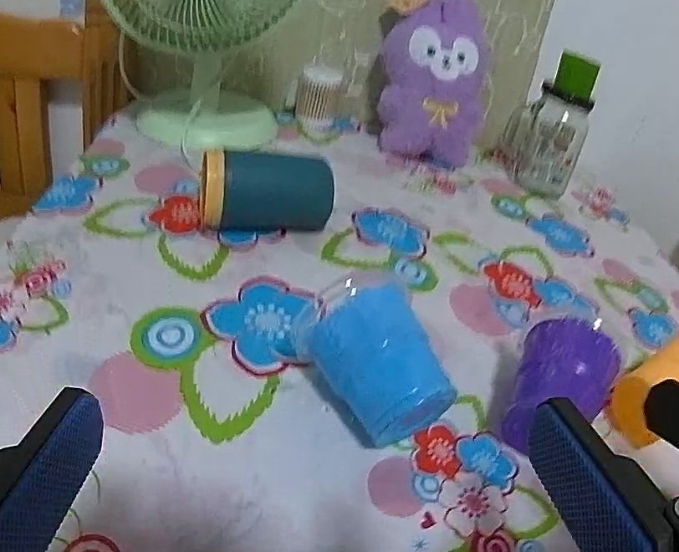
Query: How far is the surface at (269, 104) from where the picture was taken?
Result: 0.682 m from the camera.
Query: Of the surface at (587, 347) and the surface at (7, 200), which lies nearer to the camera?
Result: Closer: the surface at (587, 347)
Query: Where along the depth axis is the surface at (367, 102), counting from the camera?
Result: Roughly 0.690 m from the viewpoint.
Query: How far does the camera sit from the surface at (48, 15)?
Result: Estimated at 0.567 m.
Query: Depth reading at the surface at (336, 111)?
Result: About 0.660 m from the camera.
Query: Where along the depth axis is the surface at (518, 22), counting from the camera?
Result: About 0.627 m.
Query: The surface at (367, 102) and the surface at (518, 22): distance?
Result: That's roughly 0.250 m.
